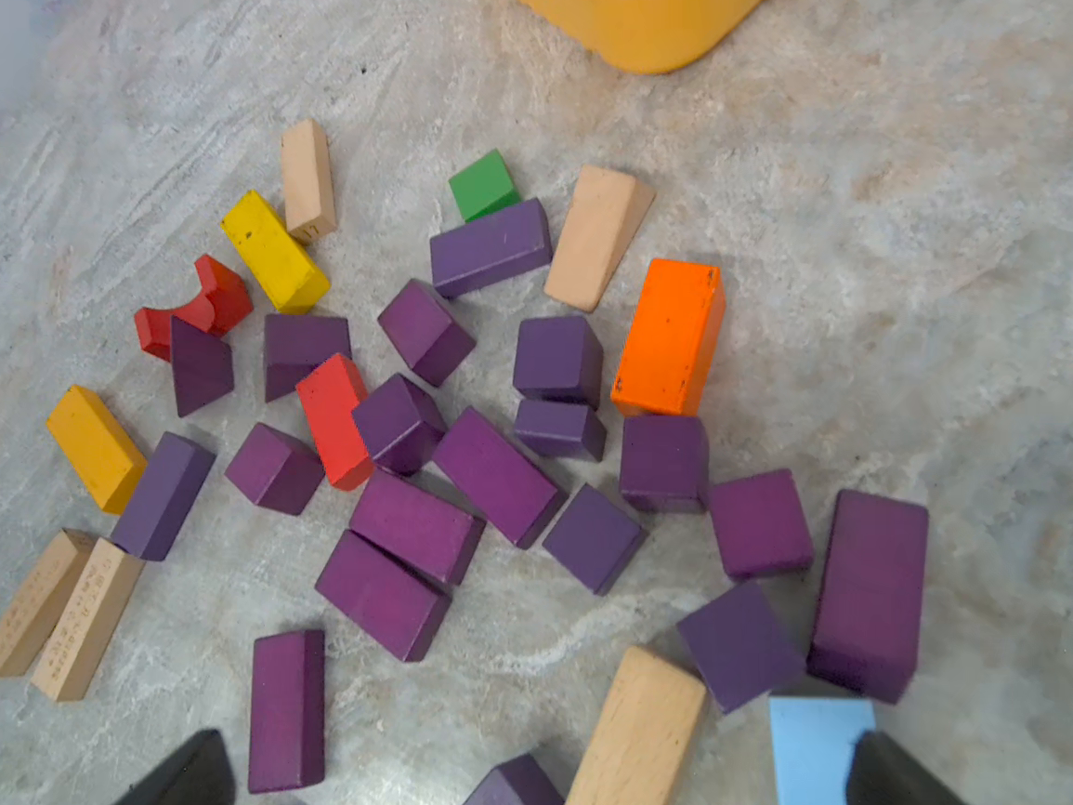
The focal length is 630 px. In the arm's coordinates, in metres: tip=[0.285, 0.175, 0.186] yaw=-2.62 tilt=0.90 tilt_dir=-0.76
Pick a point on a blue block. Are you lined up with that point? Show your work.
Blue block: at (812, 753)
Going straight down, the gripper lands at: (695, 718)
Gap right in the image ≈ 0.038 m
Gap up in the image ≈ -0.009 m
Image right, in the arm's axes = (cos(yaw), sin(yaw)) = (cos(-2.62), sin(-2.62)) = (-0.867, -0.498)
Image up, in the arm's axes = (-sin(yaw), cos(yaw)) = (0.498, -0.867)
Move = gap right * image right + gap up * image up = 0.038 * (-0.867, -0.498) + (-0.009) * (0.498, -0.867) = (-0.037, -0.011) m
Goal = tip + move = (0.285, 0.175) + (-0.037, -0.011) = (0.248, 0.164) m
Length of the move = sqrt((-0.037)^2 + (-0.011)^2) = 0.039 m
Lined up (within 0.02 m)? 0.039 >= 0.02, so no
